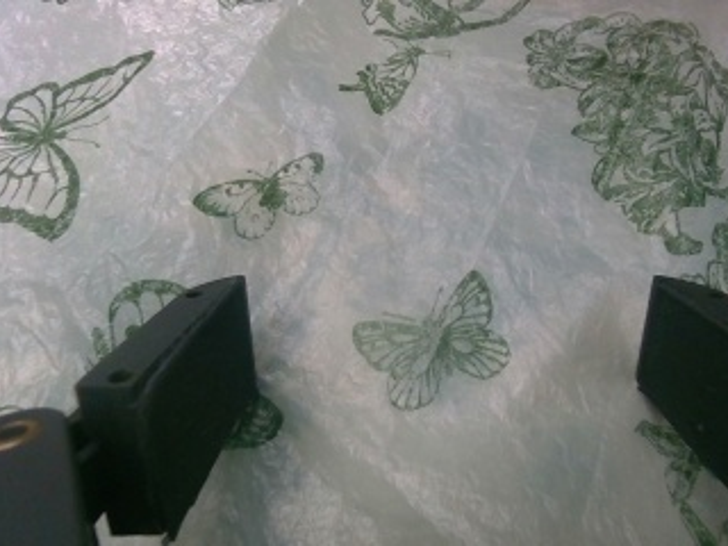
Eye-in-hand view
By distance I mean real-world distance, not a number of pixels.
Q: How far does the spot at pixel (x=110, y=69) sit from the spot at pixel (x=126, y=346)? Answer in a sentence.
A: The Euclidean distance from the spot at pixel (x=126, y=346) to the spot at pixel (x=110, y=69) measures 11.3 cm.
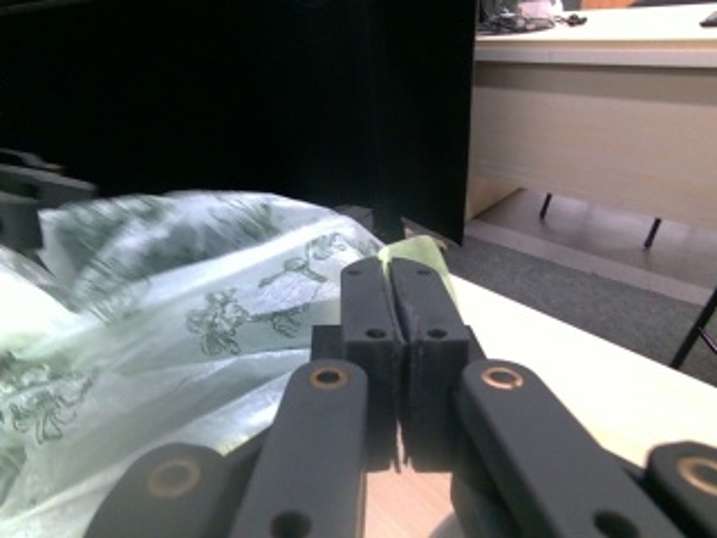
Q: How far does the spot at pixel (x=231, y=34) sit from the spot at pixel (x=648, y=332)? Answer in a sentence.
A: The Euclidean distance from the spot at pixel (x=648, y=332) to the spot at pixel (x=231, y=34) measures 149.1 cm.
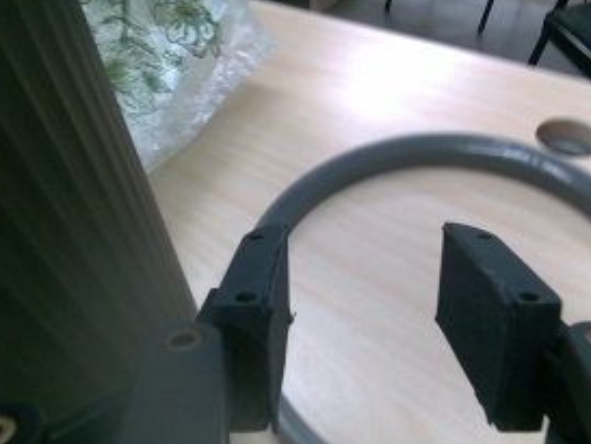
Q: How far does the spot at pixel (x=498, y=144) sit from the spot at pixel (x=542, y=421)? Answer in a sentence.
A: The Euclidean distance from the spot at pixel (x=542, y=421) to the spot at pixel (x=498, y=144) measures 29.5 cm.
